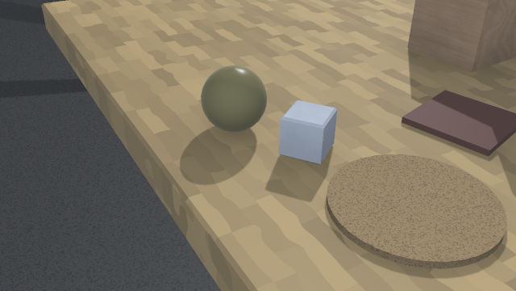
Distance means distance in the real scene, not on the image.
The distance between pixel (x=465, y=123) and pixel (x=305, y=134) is 0.111 m.
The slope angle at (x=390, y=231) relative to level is 0°.
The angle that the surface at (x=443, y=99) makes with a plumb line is 90°.
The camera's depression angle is 31°.
